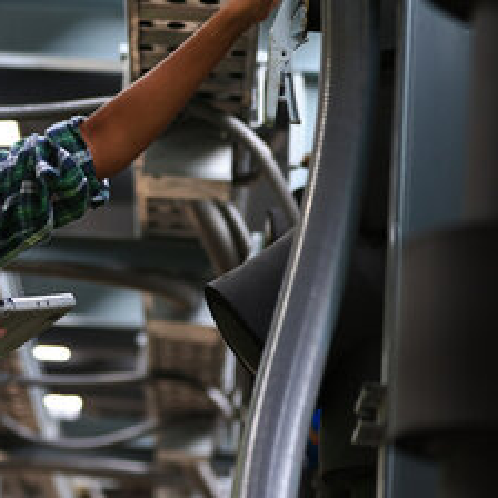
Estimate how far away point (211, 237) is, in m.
4.422
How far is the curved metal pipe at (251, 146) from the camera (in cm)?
355.7
